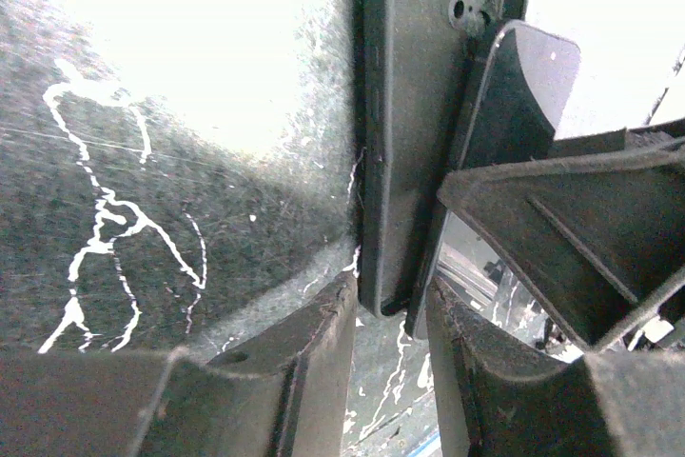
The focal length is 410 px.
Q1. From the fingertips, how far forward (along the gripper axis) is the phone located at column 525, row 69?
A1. 71 mm

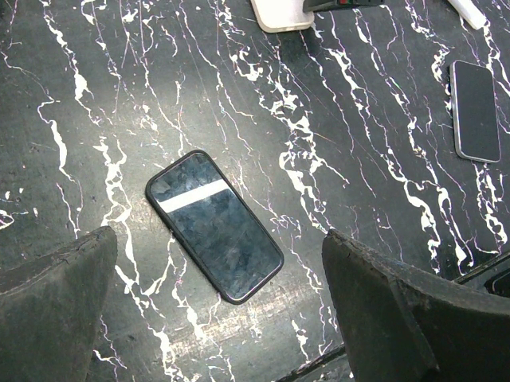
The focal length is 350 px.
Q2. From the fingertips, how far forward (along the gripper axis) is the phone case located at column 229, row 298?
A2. 53 mm

